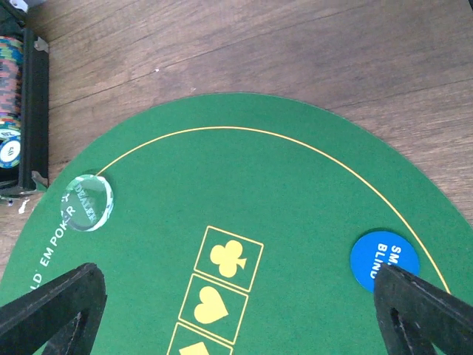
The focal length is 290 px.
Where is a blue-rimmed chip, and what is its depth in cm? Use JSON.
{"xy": [10, 148], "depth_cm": 32.9}
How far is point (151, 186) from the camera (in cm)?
29.3
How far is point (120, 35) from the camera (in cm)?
34.6
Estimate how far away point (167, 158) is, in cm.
29.4
